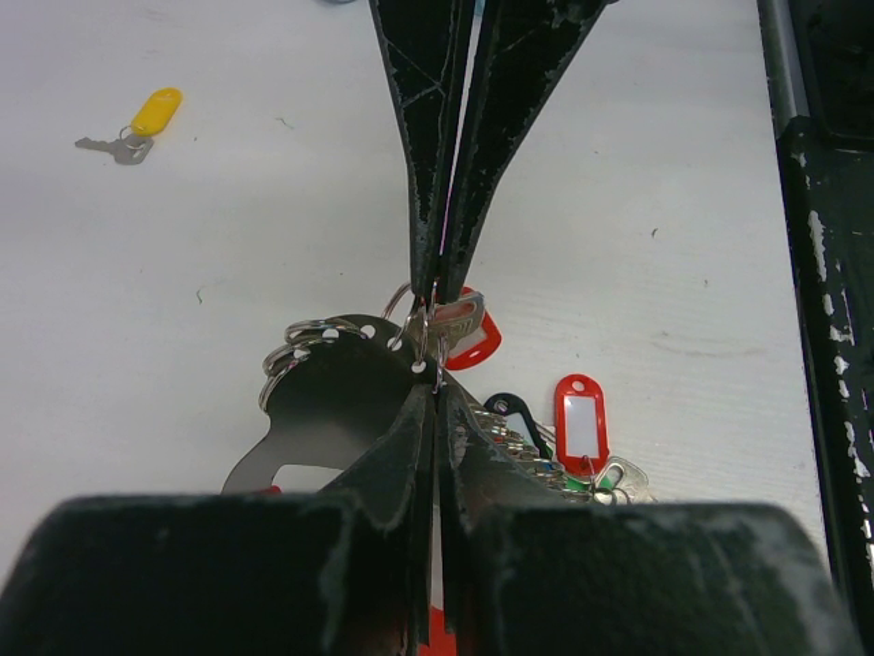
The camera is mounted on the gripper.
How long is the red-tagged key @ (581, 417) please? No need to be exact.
2 in.
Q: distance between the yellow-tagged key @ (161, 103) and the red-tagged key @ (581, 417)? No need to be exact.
13 in.
